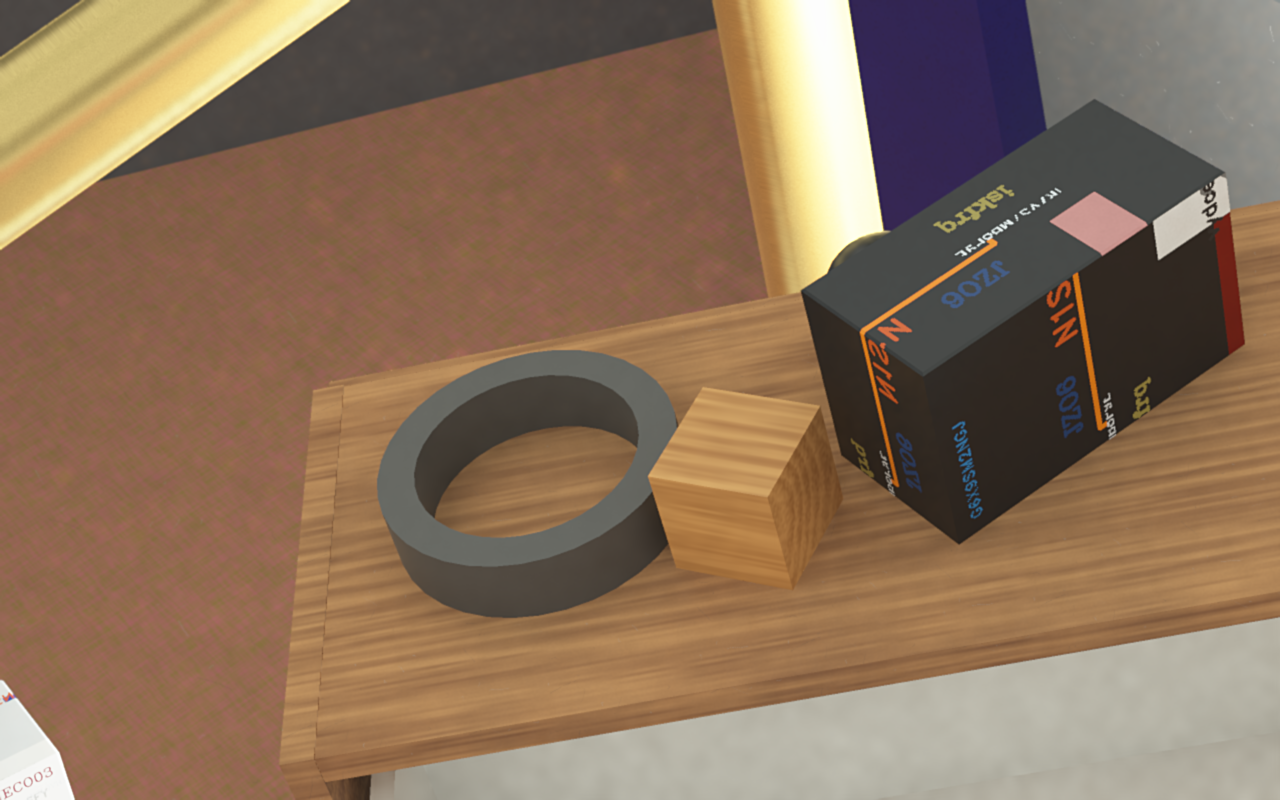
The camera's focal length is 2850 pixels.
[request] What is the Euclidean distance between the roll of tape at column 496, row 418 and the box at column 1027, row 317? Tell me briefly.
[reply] They're about 202 millimeters apart.
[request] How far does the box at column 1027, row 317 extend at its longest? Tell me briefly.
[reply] 148 millimeters.
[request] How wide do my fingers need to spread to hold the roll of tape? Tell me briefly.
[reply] 96 millimeters or so.
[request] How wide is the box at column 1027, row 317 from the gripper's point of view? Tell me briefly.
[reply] Maybe 94 millimeters.
